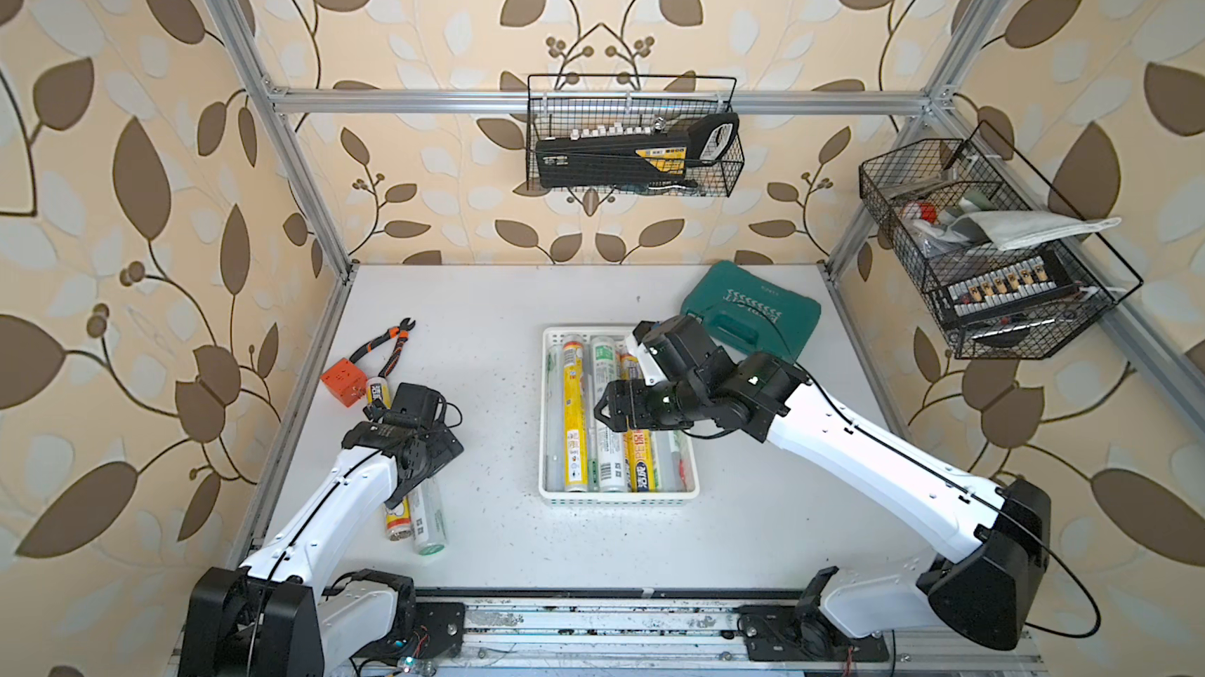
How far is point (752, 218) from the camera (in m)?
1.154
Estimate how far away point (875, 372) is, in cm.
109.8
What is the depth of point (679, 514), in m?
0.867
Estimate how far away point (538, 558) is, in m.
0.828
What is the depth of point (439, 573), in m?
0.822
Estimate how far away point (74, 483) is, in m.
0.588
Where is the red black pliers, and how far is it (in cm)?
(401, 332), 109.5 cm
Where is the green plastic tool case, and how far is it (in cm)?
(743, 307), 108.9 cm
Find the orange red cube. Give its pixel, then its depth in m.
(343, 380), 0.969 m
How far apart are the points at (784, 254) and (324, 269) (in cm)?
108.6
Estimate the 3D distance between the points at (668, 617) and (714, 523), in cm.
16.9
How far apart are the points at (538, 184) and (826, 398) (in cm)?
58.2
